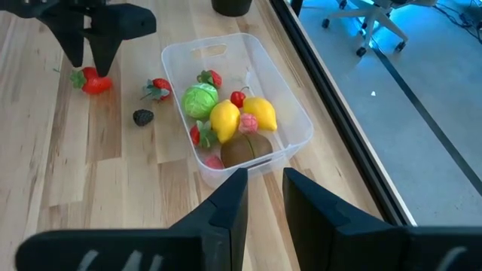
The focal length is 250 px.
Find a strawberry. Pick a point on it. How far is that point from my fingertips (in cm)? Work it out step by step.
Where the fingertips would meet: at (268, 178), depth ≈ 10.9 cm
Strawberry: at (209, 77), depth ≈ 36.3 cm
Ahead = object depth - fingertip depth = 36.3 - 10.9 = 25.4 cm
Right of the fingertips ≈ -6.3 cm
Down from the fingertips ≈ -10.6 cm
Total distance = √(ahead² + right² + down²) = √(25.4² + (-6.3)² + (-10.6)²) = 28.2 cm
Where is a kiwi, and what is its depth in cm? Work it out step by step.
Position in the image: (246, 147)
Edge pixels: (220, 155), (267, 139)
Span in the image = √((267 - 220)² + (155 - 139)²) = 50 px
Real span ≈ 6.4 cm
Distance from the camera = focal length · real span / span in the image = 250 · 6.4 / 50 = 32.0 cm
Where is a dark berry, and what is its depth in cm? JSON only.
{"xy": [143, 116], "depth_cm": 33.6}
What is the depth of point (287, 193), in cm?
9.5
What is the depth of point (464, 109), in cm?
167.8
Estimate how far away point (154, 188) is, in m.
0.304
